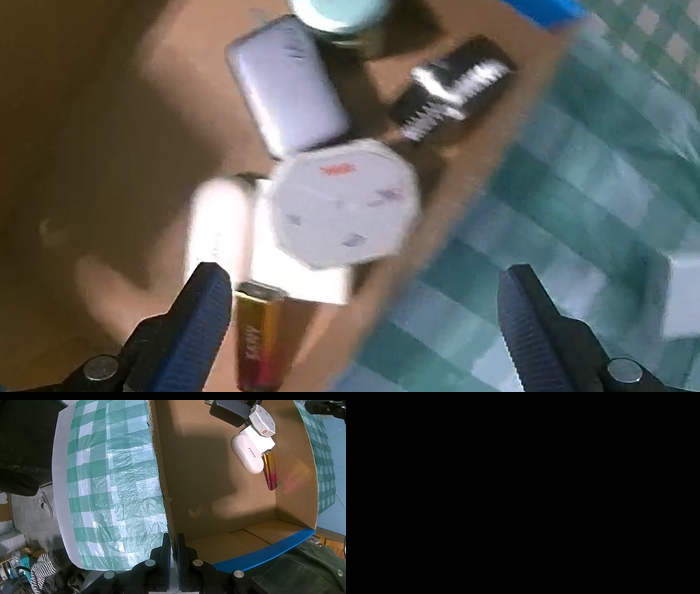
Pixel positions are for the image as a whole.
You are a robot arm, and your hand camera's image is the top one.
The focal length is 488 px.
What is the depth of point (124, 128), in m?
0.270
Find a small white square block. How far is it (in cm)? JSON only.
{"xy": [695, 295], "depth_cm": 21.5}
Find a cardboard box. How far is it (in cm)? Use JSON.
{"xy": [56, 82], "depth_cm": 25.4}
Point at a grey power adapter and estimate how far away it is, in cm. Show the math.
Pixel: (288, 86)
Edges: (247, 107), (326, 71)
Span in pixels = sqrt((326 - 247)^2 + (107 - 71)^2) = 87 px
Actual span: about 4.2 cm
Depth = focal length * actual span / span in pixels = 488 * 4.2 / 87 = 23.6 cm
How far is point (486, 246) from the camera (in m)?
0.252
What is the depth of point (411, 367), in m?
0.253
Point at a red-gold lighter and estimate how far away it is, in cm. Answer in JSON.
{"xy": [258, 338], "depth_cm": 23.8}
